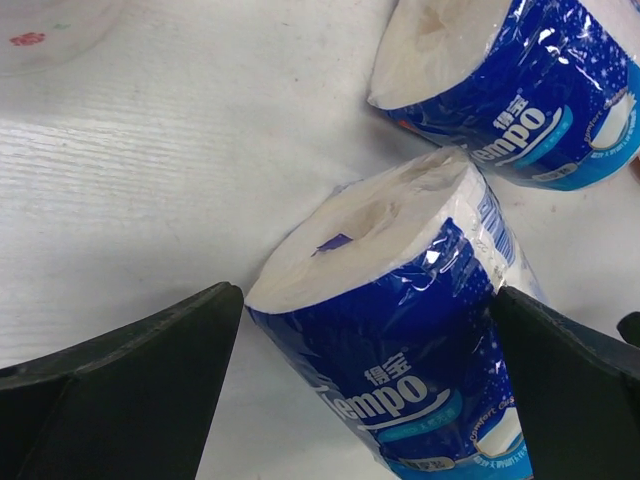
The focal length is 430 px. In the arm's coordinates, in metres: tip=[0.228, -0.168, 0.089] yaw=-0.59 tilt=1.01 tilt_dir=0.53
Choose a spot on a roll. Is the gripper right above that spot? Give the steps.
Roll: at (384, 275)
Going straight down, the gripper lands at: (365, 294)
Gap right in the image ≈ -0.005 m, ignoring height (the point only appears right of the landing spot because of the viewpoint)
Gap up in the image ≈ 0.009 m
Image right, in the arm's axes = (cos(yaw), sin(yaw)) = (cos(-0.59), sin(-0.59)) = (0.831, -0.556)
Image up, in the arm's axes = (-sin(yaw), cos(yaw)) = (0.556, 0.831)
Move = gap right × image right + gap up × image up = -0.005 × (0.831, -0.556) + 0.009 × (0.556, 0.831) = (0.001, 0.010) m
Target = tip + move = (0.228, -0.168) + (0.001, 0.010) = (0.229, -0.158) m
Length of the move = √(0.001² + 0.010²) = 0.010 m
Lined up (within 0.02 m)? 0.010 < 0.02, so yes
